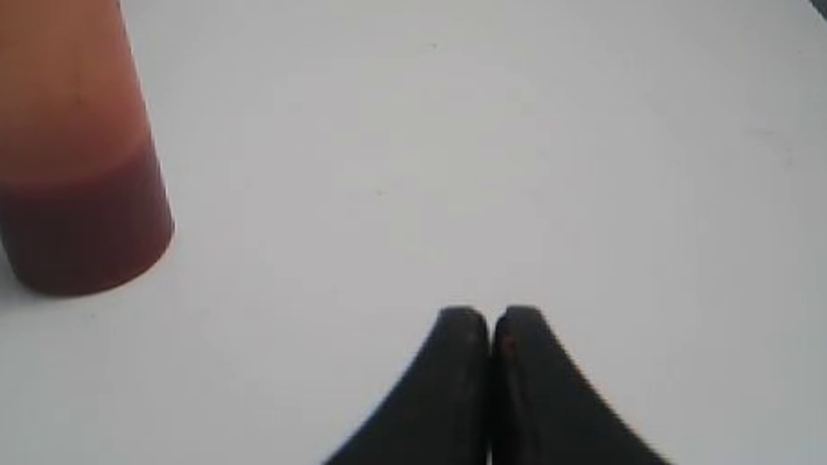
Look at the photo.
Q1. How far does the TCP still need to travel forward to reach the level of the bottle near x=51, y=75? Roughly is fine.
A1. It's 25 centimetres.

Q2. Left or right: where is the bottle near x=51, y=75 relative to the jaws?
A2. Should be left.

